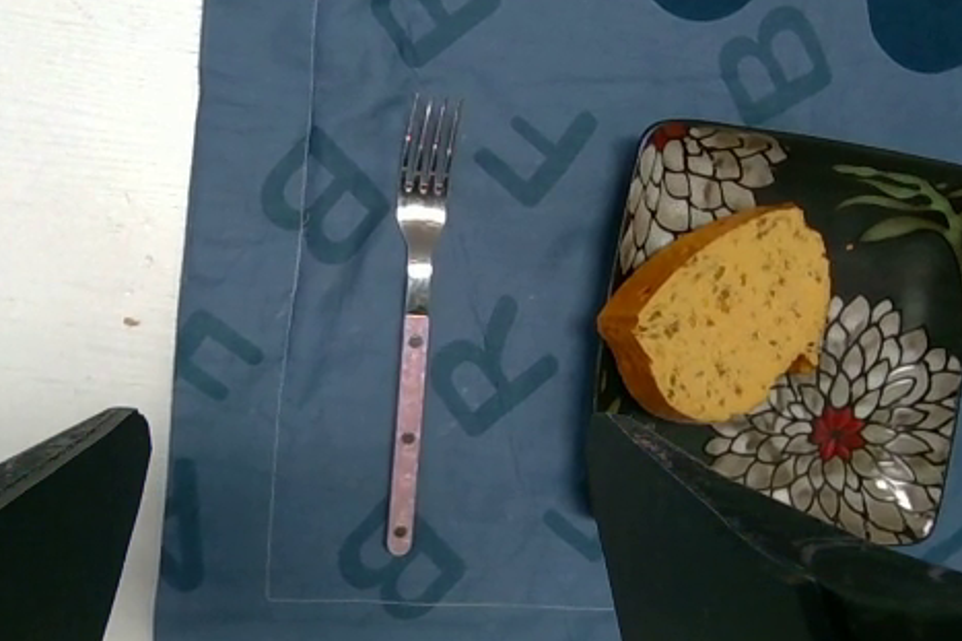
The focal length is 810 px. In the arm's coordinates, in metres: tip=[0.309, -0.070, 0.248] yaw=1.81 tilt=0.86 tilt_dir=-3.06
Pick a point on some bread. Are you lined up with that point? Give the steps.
Bread: at (726, 312)
Where the gripper would land if lowered straight down: (298, 355)
Offset right in the image ≈ 0.191 m
Offset up in the image ≈ 0.019 m
Image right, in the arm's axes = (cos(yaw), sin(yaw)) = (cos(1.81), sin(1.81)) = (-0.237, 0.972)
Image up, in the arm's axes = (-sin(yaw), cos(yaw)) = (-0.972, -0.237)
Move = offset right × image right + offset up × image up = 0.191 × (-0.237, 0.972) + 0.019 × (-0.972, -0.237) = (-0.064, 0.181) m
Goal = tip + move = (0.309, -0.070) + (-0.064, 0.181) = (0.245, 0.111) m
Length of the move = √((-0.064)² + 0.181²) = 0.192 m
Lined up (within 0.02 m)? 0.192 ≥ 0.02, so no
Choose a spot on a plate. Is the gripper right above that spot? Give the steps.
Plate: at (849, 440)
Where the gripper would land if lowered straight down: (298, 355)
Offset right in the image ≈ 0.280 m
Offset up in the image ≈ -0.047 m
Image right, in the arm's axes = (cos(yaw), sin(yaw)) = (cos(1.81), sin(1.81)) = (-0.237, 0.972)
Image up, in the arm's axes = (-sin(yaw), cos(yaw)) = (-0.972, -0.237)
Move = offset right × image right + offset up × image up = 0.280 × (-0.237, 0.972) + (-0.047) × (-0.972, -0.237) = (-0.021, 0.283) m
Goal = tip + move = (0.309, -0.070) + (-0.021, 0.283) = (0.288, 0.213) m
Length of the move = √((-0.021)² + 0.283²) = 0.284 m
Lined up (within 0.02 m)? 0.284 ≥ 0.02, so no
